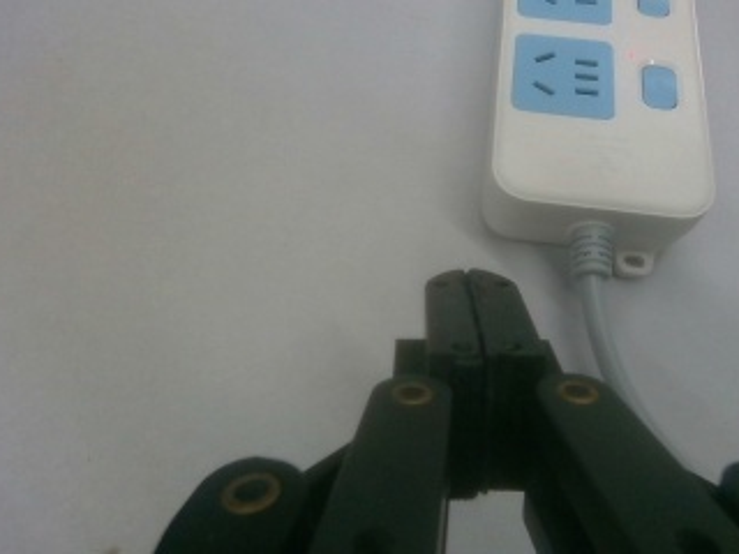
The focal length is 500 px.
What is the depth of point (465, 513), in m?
0.145
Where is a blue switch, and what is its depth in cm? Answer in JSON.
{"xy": [659, 77], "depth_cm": 17.0}
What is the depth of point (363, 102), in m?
0.199
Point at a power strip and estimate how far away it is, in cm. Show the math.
Pixel: (601, 146)
Edges: (493, 138), (707, 138)
Apparent span = 707 − 493 = 214 px
Real span ≈ 7.0 cm
Depth = focal length × real span / apparent span = 500 × 7.0 / 214 = 16.4 cm
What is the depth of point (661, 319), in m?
0.168
